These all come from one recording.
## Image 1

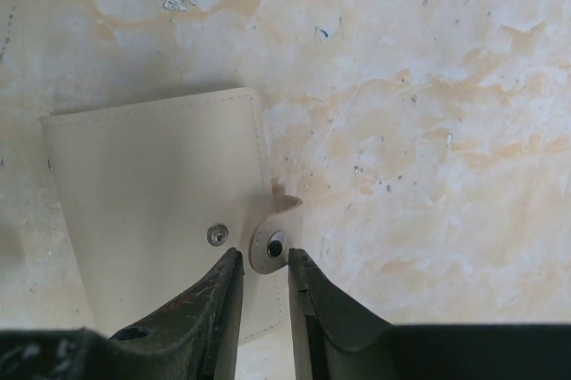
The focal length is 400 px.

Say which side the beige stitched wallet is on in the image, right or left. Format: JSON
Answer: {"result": "left"}
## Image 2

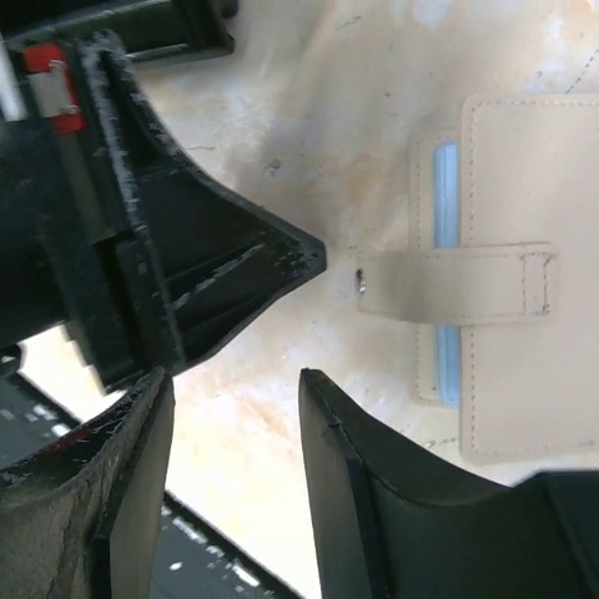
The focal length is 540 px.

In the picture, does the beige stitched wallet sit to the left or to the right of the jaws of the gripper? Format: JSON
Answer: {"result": "right"}
